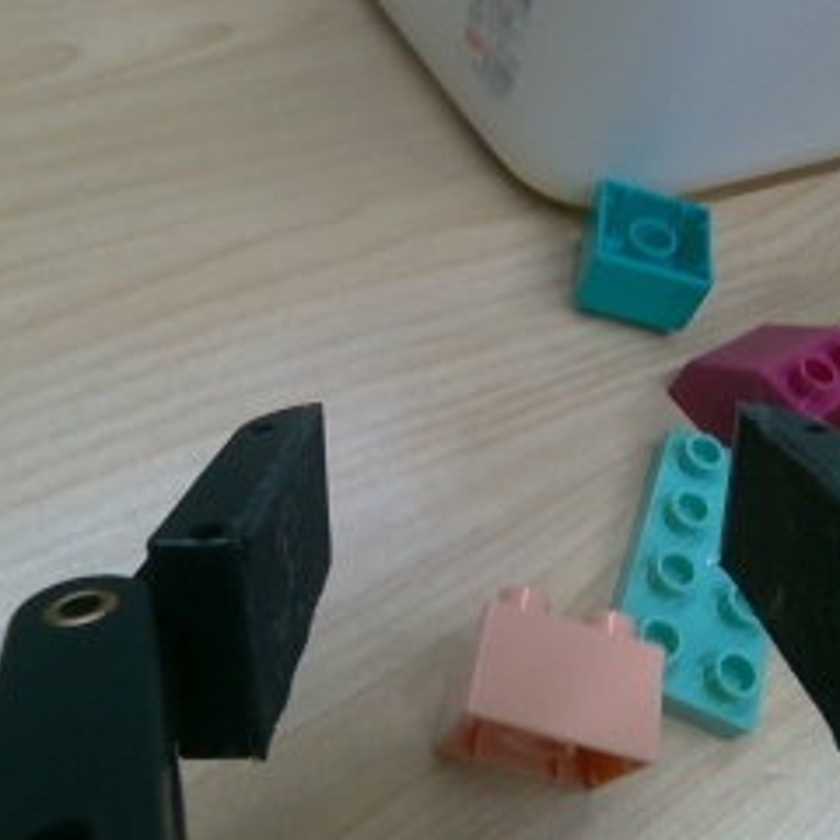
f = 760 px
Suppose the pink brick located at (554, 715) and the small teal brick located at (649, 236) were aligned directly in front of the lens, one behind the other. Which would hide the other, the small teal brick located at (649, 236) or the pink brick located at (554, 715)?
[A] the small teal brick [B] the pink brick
B
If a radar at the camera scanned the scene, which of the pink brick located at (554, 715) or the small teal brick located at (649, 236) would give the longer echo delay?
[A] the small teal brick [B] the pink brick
A
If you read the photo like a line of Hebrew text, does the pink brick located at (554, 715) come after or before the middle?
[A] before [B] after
A
